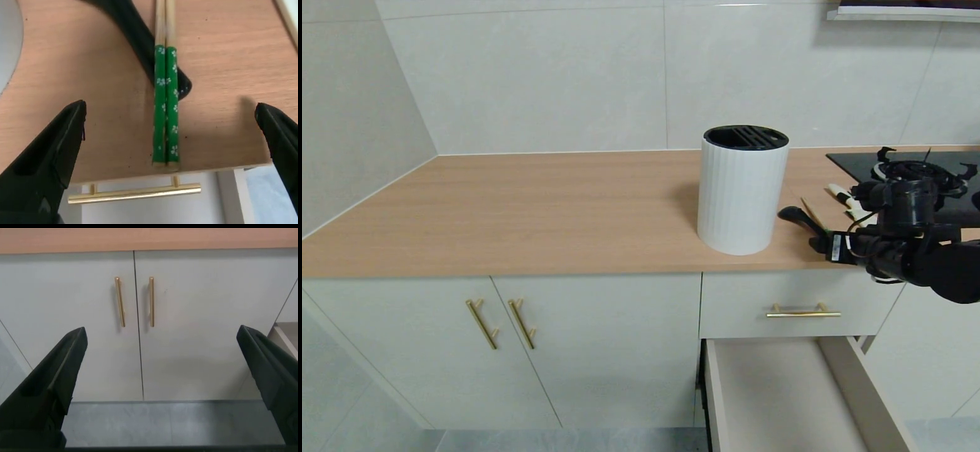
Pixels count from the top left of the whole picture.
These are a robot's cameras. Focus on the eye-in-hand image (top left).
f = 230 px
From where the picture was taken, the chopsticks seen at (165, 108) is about 14cm away.
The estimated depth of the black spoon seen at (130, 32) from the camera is 16cm.
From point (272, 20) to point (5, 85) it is 20cm.
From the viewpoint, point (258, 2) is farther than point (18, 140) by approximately 3cm.
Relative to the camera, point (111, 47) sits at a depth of 17cm.
